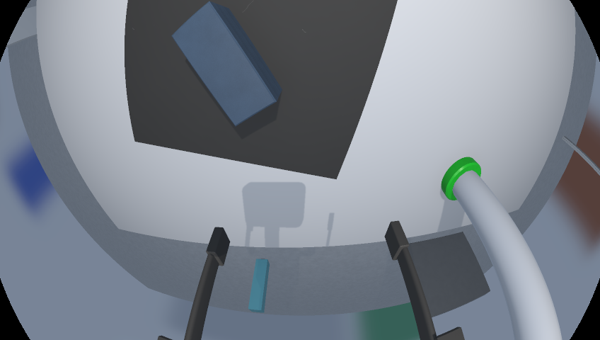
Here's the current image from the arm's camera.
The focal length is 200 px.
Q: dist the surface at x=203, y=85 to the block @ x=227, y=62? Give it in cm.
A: 8.4 cm
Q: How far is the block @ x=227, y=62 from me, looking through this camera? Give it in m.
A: 0.154 m
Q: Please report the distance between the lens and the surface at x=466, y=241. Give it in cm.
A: 153.3 cm
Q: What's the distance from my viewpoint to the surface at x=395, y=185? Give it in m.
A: 0.307 m
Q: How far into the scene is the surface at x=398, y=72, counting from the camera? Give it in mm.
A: 202 mm
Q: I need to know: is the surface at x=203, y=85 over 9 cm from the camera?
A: Yes
